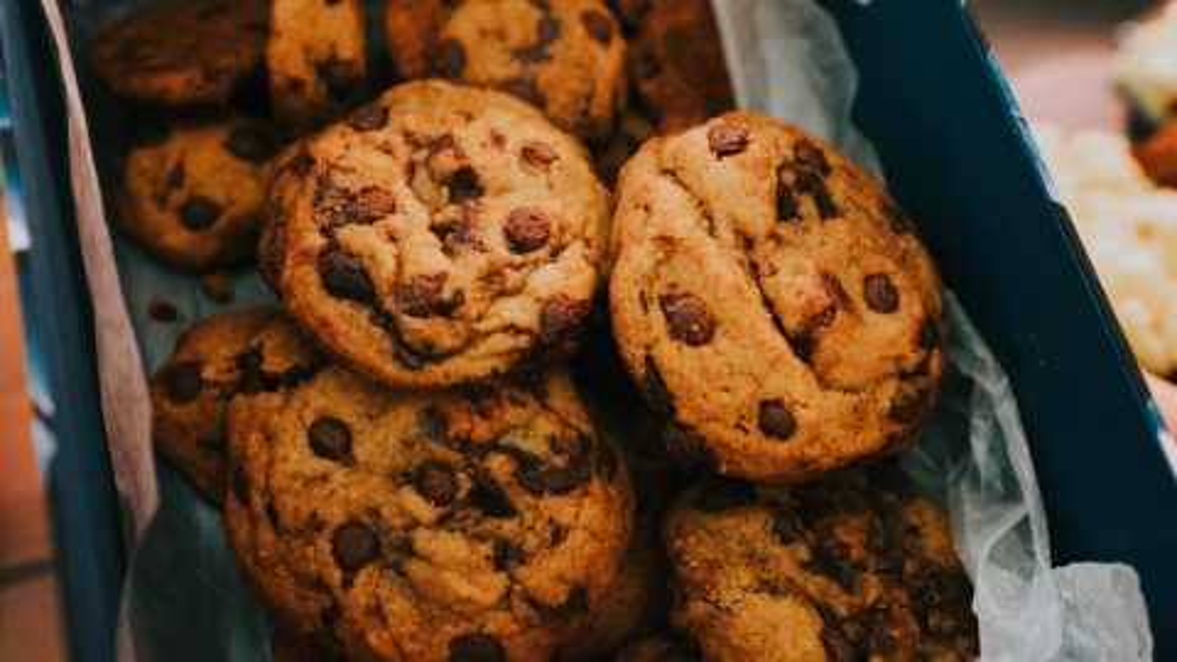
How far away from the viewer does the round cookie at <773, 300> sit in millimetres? ~258 millimeters
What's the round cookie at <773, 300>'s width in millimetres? ~72 millimeters
